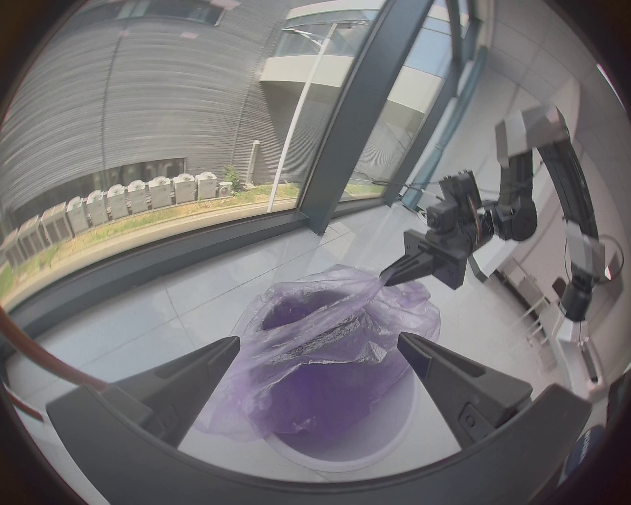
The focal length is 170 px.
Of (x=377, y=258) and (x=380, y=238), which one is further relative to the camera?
(x=380, y=238)

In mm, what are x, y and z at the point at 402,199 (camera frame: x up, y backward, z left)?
(829, -2418, -1357)

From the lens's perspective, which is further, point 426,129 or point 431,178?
point 431,178

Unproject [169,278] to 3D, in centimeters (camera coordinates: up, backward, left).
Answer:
(-7.2, -37.7, 39.8)

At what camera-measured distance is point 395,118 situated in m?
0.974

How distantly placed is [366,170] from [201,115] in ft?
3.751

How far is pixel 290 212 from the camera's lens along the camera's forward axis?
779 mm

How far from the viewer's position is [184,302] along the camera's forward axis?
355 millimetres

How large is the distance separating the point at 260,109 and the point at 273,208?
39.5 centimetres

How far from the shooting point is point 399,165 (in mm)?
1648

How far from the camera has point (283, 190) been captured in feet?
2.309

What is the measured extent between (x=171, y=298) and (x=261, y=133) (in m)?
0.537

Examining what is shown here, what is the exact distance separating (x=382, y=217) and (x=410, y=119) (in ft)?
3.076

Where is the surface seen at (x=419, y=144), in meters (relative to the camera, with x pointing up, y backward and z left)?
(1.163, -1.479, -1.118)

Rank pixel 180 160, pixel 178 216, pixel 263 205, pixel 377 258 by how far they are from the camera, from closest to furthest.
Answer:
pixel 180 160 → pixel 178 216 → pixel 263 205 → pixel 377 258

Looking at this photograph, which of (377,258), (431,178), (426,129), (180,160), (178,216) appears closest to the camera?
(180,160)

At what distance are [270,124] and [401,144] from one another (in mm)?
1458

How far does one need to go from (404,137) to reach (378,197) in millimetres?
691

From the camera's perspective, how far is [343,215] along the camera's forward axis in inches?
44.91

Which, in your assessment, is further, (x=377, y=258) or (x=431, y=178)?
(x=431, y=178)

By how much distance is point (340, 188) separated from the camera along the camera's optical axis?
0.692m

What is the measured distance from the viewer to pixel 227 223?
0.558 m

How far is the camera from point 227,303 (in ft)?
1.330
